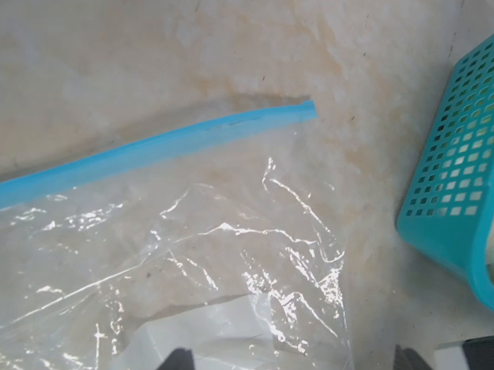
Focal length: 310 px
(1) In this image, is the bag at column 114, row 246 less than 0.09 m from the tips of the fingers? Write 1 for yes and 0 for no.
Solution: 0
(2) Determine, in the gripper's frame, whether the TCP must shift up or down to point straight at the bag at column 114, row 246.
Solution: down
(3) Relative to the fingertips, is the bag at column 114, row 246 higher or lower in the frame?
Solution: higher
